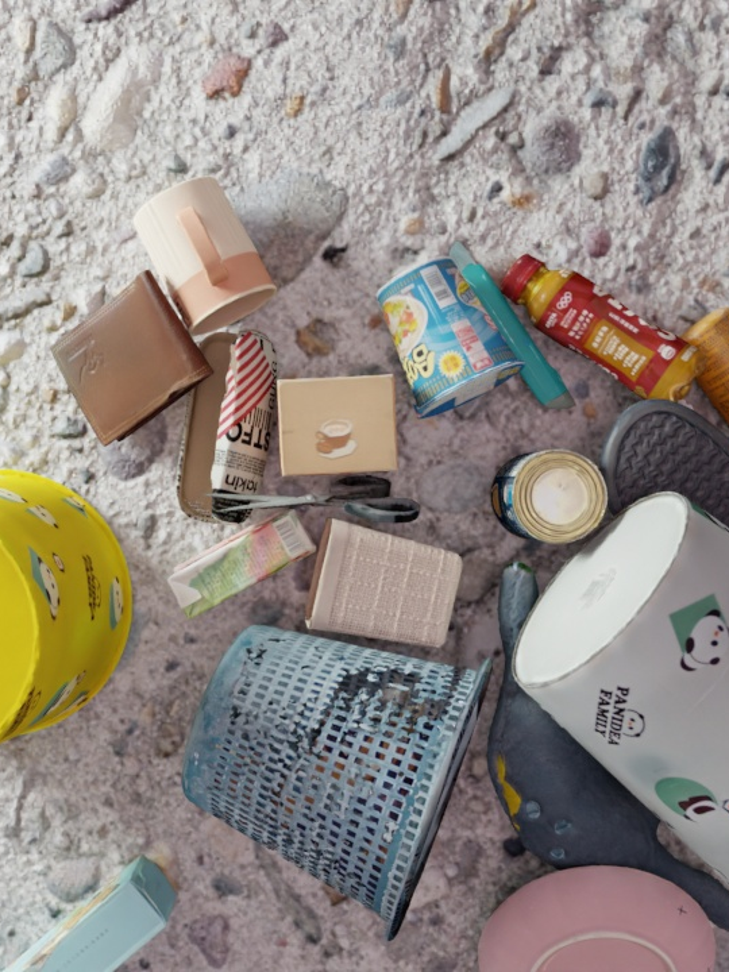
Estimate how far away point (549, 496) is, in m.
0.969
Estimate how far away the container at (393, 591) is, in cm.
102.0
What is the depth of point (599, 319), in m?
0.992
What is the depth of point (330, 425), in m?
0.976
